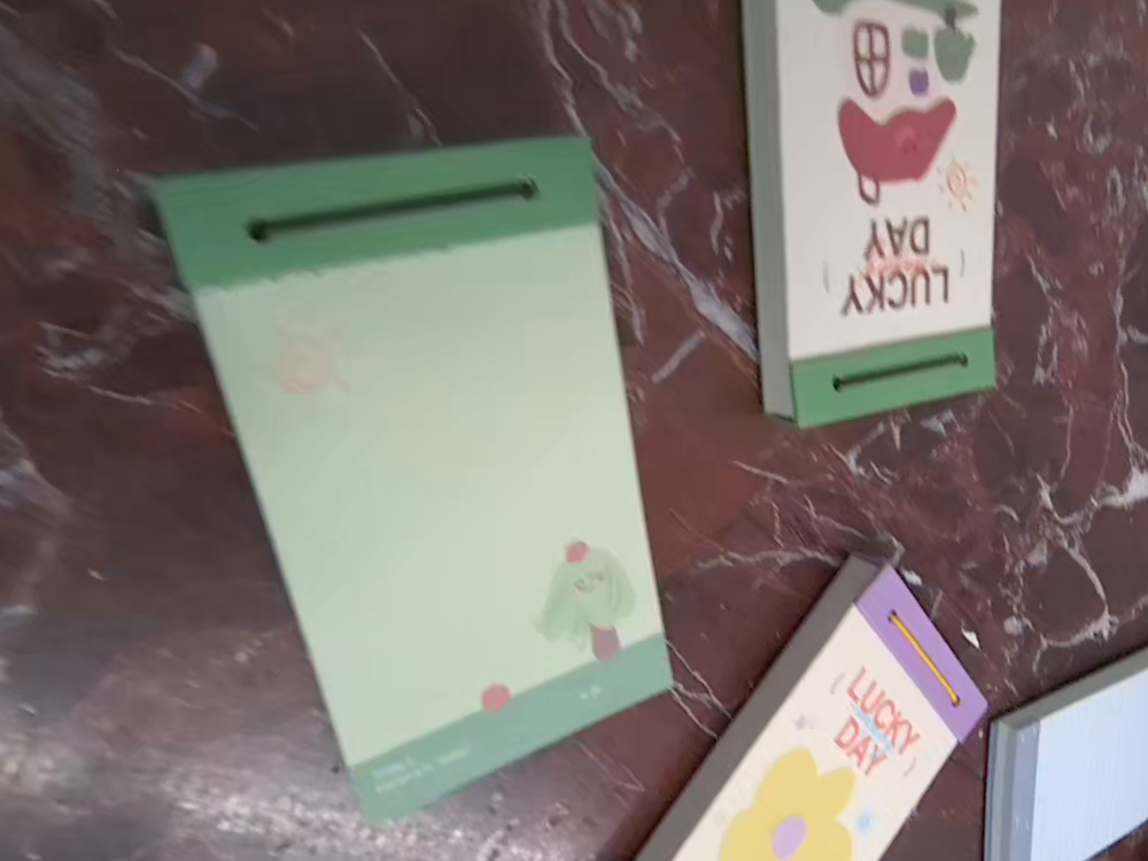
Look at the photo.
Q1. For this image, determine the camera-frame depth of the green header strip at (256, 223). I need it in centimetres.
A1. 15.2

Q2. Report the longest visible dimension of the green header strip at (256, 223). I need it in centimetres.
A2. 9.0

